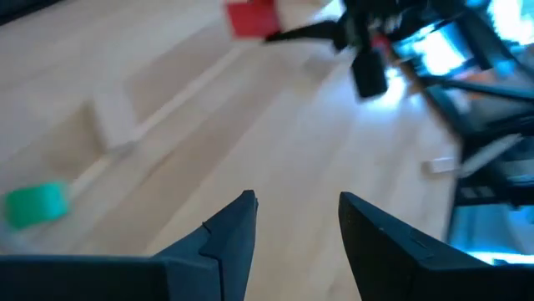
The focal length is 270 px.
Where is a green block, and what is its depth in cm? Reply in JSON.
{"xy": [36, 204], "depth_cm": 22.2}
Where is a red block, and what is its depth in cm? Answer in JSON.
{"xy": [253, 16], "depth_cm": 23.8}
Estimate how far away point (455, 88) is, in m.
0.755
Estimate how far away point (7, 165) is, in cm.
23.0
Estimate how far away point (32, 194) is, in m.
0.222
